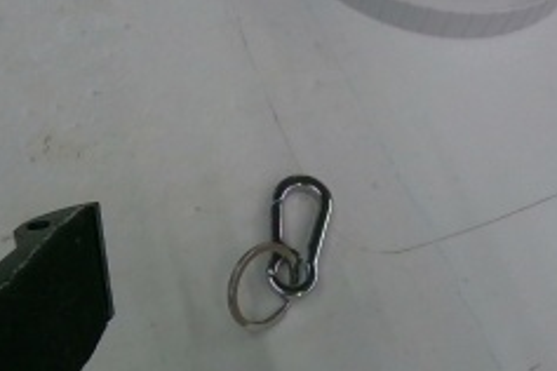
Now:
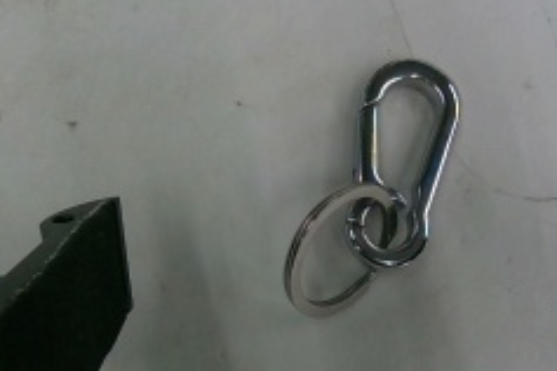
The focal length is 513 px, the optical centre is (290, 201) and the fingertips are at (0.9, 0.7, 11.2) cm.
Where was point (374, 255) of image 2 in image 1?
[287, 289]
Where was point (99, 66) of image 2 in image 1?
[110, 192]
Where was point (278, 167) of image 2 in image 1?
[223, 244]
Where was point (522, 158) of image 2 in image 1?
[376, 228]
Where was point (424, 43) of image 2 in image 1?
[308, 165]
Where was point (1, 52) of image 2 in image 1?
[48, 188]
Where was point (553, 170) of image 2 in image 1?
[396, 234]
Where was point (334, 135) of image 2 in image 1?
[257, 223]
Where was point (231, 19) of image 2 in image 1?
[191, 160]
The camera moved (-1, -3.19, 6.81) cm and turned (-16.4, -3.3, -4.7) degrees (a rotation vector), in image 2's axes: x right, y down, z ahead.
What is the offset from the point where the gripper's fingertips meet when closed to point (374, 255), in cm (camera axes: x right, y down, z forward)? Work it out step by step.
In image 1: (287, 289)
Lens distortion: small
With the camera's turn undone = (287, 289) rotated by (16.4, 3.3, 4.7) degrees = (316, 142)
Disparity in y = 142 - 255 = -113 px
Pixels from centre = 142 - 201 = -59 px
Depth = (focal length × move down - pixels from centre × move ahead) / disparity = (513 × (-3.19) - (-59) × 6.81) / (-113) = (-1636.47 - (-401.79)) / (-113) = -1234.68 / (-113) = 10.9 cm
Right of the camera = (x - centre x) × depth / focal length = (374 - 290) × 10.9 / 513 = 1.8 cm
Down from the camera = (y - centre y) × depth / focal length = (255 - 201) × 10.9 / 513 = 1.1 cm
Offset = (right, down, depth) - fingertips = (1.8, 1.1, 10.9) - (0.9, 0.7, 11.2) = (0.9, 0.4, -0.3) cm
Is that point where the fingertips would close? yes
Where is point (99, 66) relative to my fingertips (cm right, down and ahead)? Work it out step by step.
In image 1: (110, 192)
Lens distortion: small
With the camera's turn undone = (110, 192) rotated by (16.4, 3.3, 4.7) degrees = (142, 28)
Disparity in x = 142 - 99 = 43 px
Pixels from centre = 142 - 290 = -148 px
Depth = (focal length × move right - pixels from centre × move ahead) / disparity = (513 × (-1) - (-148) × 6.81) / 43 = (-513 - (-1007.88)) / 43 = 494.88 / 43 = 11.5 cm
Right of the camera = (x - centre x) × depth / focal length = (99 - 290) × 11.5 / 513 = -4.3 cm
Down from the camera = (y - centre y) × depth / focal length = (66 - 201) × 11.5 / 513 = -3.0 cm
Offset = (right, down, depth) - fingertips = (-4.3, -3.0, 11.5) - (0.9, 0.7, 11.2) = (-5.2, -3.7, 0.3) cm
Is that point where the fingertips would close? no
